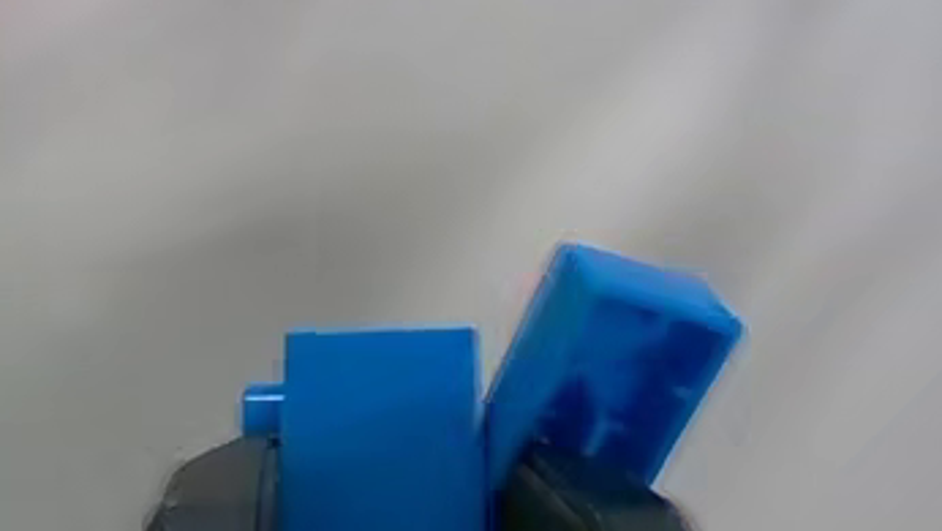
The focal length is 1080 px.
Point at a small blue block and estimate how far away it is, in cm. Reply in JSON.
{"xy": [622, 347], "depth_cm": 8.7}
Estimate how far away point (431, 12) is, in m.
0.180
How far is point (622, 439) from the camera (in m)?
0.091
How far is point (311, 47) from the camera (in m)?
0.177
